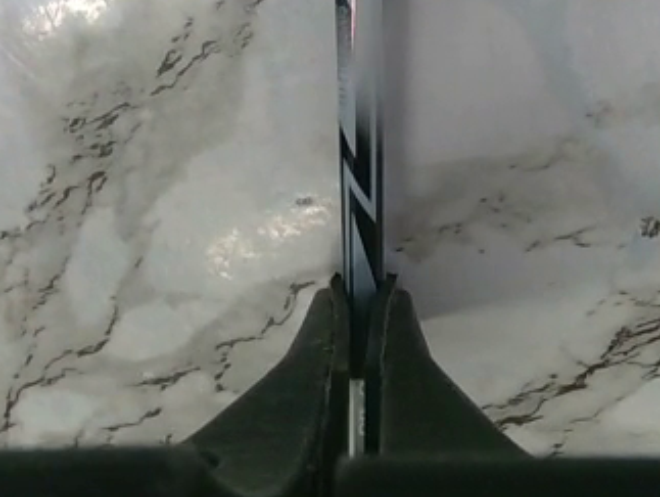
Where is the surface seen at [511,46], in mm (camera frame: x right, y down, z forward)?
(28, -31, 120)

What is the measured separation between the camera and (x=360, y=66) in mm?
126

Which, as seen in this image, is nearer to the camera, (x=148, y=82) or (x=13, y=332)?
(x=148, y=82)

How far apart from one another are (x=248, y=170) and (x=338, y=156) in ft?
0.06

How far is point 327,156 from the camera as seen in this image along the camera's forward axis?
0.449 feet

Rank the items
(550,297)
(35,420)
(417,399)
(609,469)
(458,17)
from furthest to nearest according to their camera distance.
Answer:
(35,420) → (550,297) → (458,17) → (417,399) → (609,469)

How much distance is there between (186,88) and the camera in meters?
0.14

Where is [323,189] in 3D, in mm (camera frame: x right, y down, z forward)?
(-1, -10, 141)

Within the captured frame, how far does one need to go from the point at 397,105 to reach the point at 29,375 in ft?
0.34

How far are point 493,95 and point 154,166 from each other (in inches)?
2.41

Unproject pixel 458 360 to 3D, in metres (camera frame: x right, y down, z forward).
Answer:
(0.025, 0.022, 0.156)

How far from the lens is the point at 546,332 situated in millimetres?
148

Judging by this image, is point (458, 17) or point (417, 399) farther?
point (458, 17)

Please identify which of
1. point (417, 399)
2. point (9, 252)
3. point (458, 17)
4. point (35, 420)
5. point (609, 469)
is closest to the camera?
point (609, 469)

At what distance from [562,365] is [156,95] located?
0.292 feet

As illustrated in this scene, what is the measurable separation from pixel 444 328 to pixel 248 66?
61 millimetres

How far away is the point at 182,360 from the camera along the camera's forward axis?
17.0 centimetres

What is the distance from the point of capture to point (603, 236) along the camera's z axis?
134 mm

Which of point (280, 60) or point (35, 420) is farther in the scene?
point (35, 420)

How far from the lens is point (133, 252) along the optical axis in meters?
0.16

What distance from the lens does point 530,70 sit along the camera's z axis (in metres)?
0.12

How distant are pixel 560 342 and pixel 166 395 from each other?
0.08 metres

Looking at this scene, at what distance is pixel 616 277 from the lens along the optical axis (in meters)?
0.14
